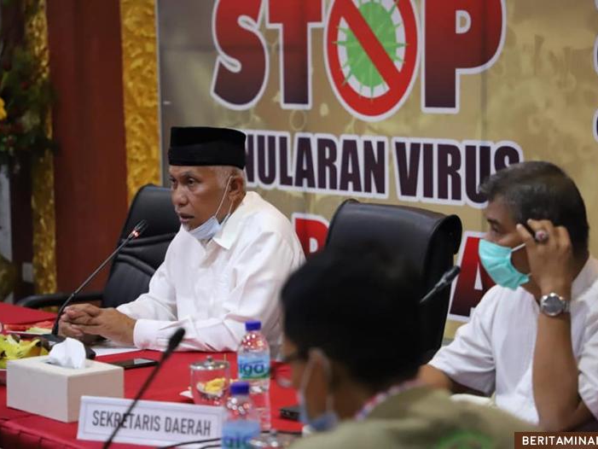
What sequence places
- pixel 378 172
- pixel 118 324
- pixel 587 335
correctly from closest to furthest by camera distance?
pixel 587 335, pixel 118 324, pixel 378 172

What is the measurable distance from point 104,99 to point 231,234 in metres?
4.63

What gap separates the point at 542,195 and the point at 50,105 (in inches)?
266

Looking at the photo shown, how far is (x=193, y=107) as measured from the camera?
9611 mm

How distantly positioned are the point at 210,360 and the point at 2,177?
270 inches

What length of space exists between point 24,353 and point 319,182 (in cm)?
376

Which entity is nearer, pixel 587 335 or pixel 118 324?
pixel 587 335

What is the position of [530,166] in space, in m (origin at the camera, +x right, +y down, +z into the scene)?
(0.50, -0.12, 4.09)

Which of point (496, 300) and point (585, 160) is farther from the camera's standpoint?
point (585, 160)

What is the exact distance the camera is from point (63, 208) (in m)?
10.7

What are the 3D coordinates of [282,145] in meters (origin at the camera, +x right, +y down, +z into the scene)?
(-0.07, -0.36, 8.79)

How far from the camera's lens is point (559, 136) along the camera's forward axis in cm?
686

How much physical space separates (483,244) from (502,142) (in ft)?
10.0

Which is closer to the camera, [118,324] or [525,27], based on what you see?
[118,324]

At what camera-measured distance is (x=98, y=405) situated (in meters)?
3.96

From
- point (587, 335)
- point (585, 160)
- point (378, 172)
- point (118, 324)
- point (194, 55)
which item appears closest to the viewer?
point (587, 335)

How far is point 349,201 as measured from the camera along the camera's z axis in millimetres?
5638

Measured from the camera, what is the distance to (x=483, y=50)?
7289 millimetres

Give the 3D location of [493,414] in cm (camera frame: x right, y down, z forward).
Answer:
(26, 26, 258)

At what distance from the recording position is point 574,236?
4.00 metres

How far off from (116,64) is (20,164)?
1.05 metres

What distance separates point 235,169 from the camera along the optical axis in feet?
18.9

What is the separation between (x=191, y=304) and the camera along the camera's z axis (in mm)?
5810
